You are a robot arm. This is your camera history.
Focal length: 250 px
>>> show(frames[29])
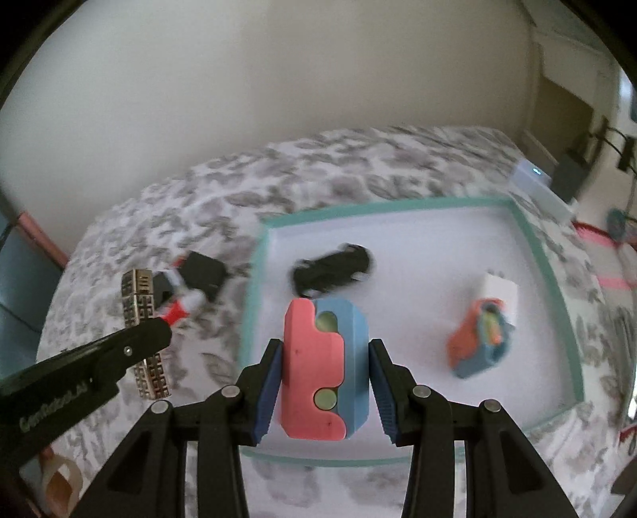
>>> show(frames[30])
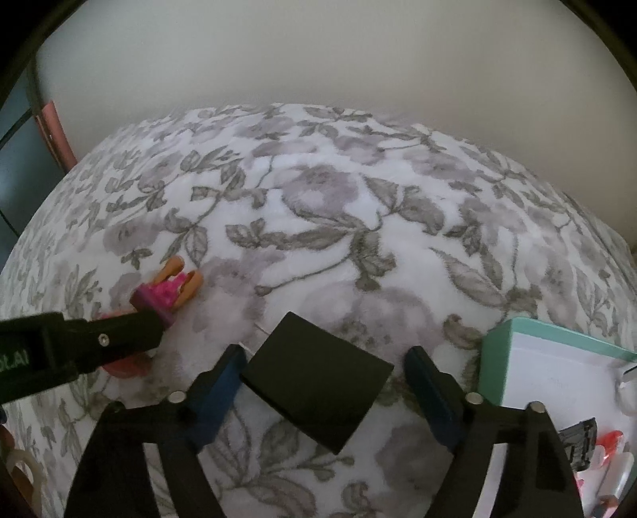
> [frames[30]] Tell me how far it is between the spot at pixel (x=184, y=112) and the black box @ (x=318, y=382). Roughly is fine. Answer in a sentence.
It comes to 528mm.
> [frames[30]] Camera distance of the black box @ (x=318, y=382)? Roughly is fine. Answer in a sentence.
The black box @ (x=318, y=382) sits about 86mm away.
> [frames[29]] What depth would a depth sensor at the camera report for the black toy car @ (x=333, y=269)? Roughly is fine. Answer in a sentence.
It's roughly 211mm from the lens.
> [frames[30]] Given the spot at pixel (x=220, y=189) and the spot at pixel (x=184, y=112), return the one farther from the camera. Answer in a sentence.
My answer is the spot at pixel (x=184, y=112).
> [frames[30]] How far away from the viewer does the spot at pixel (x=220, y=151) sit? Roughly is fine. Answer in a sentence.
Its depth is about 226mm.
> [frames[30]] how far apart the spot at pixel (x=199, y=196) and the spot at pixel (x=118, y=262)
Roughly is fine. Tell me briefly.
Roughly 92mm in a straight line.
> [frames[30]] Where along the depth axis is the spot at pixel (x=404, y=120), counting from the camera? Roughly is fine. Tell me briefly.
Roughly 259mm.
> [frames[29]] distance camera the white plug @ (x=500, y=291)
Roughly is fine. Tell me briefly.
Roughly 164mm from the viewpoint.
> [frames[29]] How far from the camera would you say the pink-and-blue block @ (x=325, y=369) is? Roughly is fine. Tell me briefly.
103mm, roughly.
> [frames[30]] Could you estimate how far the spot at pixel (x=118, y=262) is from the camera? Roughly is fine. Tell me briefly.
151mm, roughly.
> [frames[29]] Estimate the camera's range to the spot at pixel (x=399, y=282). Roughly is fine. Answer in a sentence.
The camera is 219mm from the spot at pixel (x=399, y=282).
